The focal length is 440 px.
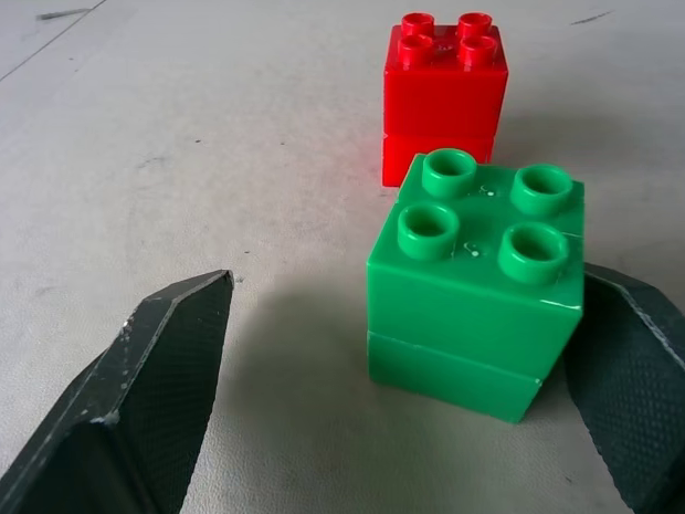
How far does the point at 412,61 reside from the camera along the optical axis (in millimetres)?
108

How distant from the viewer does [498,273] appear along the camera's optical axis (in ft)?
0.222

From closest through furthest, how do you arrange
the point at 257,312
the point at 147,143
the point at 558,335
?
the point at 558,335, the point at 257,312, the point at 147,143

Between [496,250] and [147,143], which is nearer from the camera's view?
[496,250]

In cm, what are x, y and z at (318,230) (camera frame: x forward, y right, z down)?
(12.7, -0.7, -0.8)

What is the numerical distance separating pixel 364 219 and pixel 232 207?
0.136 feet

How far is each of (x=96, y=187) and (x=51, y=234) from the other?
0.023 metres

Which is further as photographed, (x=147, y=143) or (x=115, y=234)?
(x=147, y=143)

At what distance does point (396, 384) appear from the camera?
0.091 meters

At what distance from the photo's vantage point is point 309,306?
0.358 feet

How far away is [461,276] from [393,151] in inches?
2.61

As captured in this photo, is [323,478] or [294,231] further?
[294,231]

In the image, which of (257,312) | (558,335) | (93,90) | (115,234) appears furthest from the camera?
(93,90)

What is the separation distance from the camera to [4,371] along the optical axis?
102 millimetres

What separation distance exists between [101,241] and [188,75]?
102 mm

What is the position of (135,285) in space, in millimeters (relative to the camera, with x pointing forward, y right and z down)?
(118, -56, 8)

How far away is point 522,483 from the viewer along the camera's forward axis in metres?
0.079

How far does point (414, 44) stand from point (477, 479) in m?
0.102

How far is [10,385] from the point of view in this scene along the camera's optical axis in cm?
10.0

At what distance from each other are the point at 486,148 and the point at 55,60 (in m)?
0.222

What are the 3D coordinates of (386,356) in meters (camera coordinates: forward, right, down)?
(0.085, 0.009, 0.019)

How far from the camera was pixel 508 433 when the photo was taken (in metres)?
0.085

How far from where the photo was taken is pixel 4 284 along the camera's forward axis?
0.401 ft
